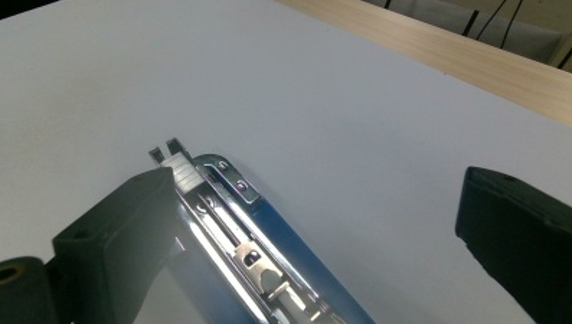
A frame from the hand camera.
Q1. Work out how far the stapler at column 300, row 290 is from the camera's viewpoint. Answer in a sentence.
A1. The distance from the camera to the stapler at column 300, row 290 comes out to 11.4 centimeters.

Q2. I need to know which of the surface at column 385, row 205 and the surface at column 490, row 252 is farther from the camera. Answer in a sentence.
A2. Between the surface at column 385, row 205 and the surface at column 490, row 252, the one lying at greater depth is the surface at column 385, row 205.

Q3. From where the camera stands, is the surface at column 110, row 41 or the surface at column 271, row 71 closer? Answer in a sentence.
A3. Weighing the surface at column 110, row 41 against the surface at column 271, row 71 for camera distance, the nearer is the surface at column 271, row 71.

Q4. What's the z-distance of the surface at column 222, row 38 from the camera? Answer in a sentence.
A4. The camera sees the surface at column 222, row 38 at a depth of 28.8 centimeters.

